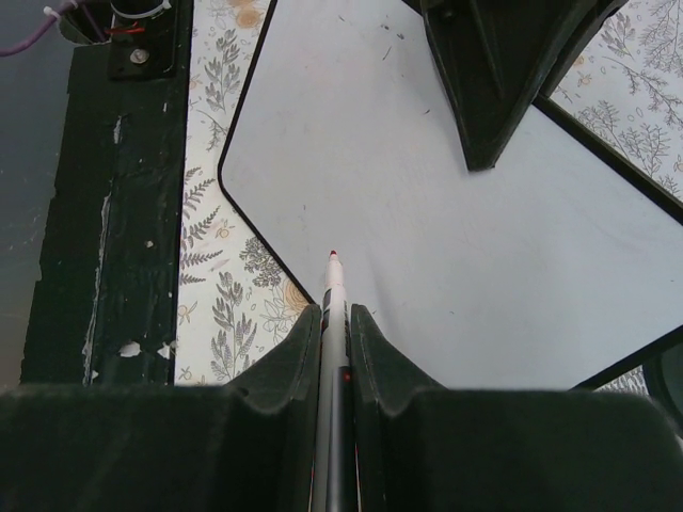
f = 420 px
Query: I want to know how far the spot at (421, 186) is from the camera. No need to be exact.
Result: 24 centimeters
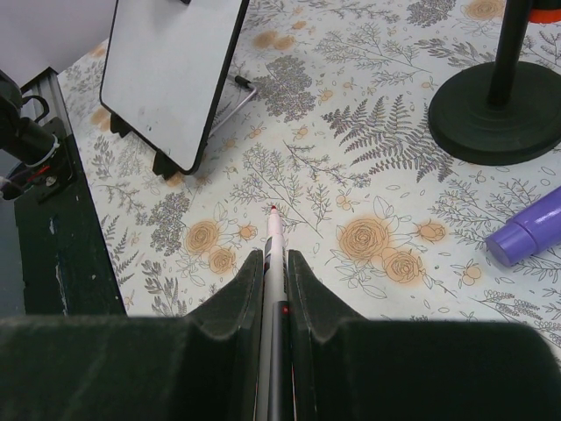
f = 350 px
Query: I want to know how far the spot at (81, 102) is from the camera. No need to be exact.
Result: 63 centimeters
